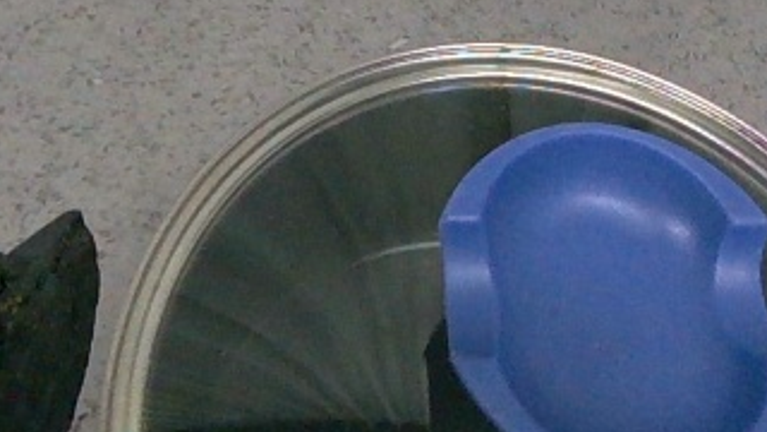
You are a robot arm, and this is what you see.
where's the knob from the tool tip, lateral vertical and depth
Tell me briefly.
The knob is 0.023 metres right, 0.039 metres down and 0.031 metres forward.
